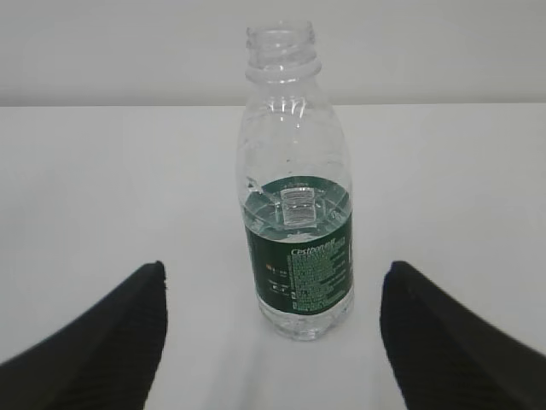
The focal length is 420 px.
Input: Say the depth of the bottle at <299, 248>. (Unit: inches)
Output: about 8.1 in
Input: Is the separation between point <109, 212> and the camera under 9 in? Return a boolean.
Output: false
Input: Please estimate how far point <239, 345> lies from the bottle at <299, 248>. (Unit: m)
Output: about 0.088 m
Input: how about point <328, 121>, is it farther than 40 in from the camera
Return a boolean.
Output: false
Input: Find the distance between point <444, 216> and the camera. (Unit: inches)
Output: about 12.9 in
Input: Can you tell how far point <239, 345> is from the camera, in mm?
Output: about 255 mm
